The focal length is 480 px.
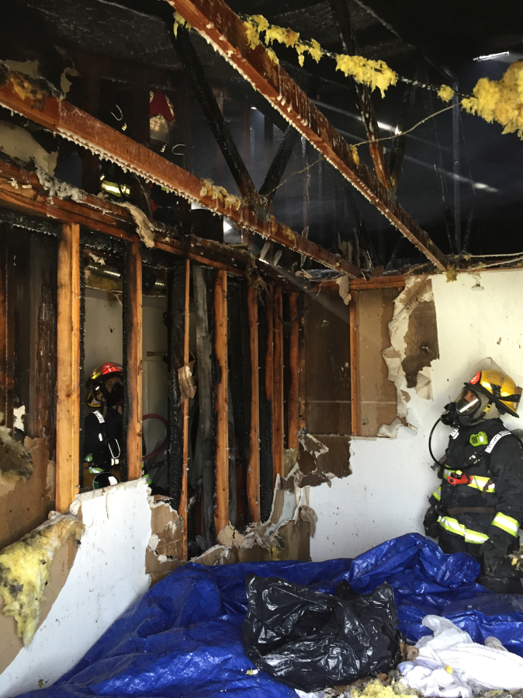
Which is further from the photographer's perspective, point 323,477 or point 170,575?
point 323,477

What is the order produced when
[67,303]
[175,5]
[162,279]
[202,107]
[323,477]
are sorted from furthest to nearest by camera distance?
[323,477] > [162,279] > [67,303] > [202,107] > [175,5]

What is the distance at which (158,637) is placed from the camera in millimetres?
2162

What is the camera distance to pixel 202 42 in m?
2.58

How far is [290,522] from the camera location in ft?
14.1

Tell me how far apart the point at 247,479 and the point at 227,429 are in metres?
0.59

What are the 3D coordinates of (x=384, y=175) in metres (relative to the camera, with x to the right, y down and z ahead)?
(0.55, -0.77, 2.14)

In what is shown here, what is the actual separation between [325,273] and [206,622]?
9.65 feet

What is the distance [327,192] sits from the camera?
4.54 meters

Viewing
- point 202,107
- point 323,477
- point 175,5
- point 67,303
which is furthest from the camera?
point 323,477

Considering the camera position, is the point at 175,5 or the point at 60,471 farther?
the point at 60,471

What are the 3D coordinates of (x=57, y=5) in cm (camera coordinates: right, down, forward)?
(-91, -153, 214)

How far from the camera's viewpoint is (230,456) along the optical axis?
145 inches

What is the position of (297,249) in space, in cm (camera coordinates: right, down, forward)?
(21, -57, 276)

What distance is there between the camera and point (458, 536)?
10.8 feet

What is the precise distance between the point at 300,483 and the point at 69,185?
10.9 feet

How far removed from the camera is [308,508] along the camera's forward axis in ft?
14.6

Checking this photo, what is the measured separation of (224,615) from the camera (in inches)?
95.6

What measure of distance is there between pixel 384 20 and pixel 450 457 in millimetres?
2781

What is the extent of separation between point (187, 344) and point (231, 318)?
0.82 meters

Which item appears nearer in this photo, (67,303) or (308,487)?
(67,303)

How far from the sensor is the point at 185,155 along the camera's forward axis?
10.1 feet

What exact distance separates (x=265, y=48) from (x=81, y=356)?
5.11 feet
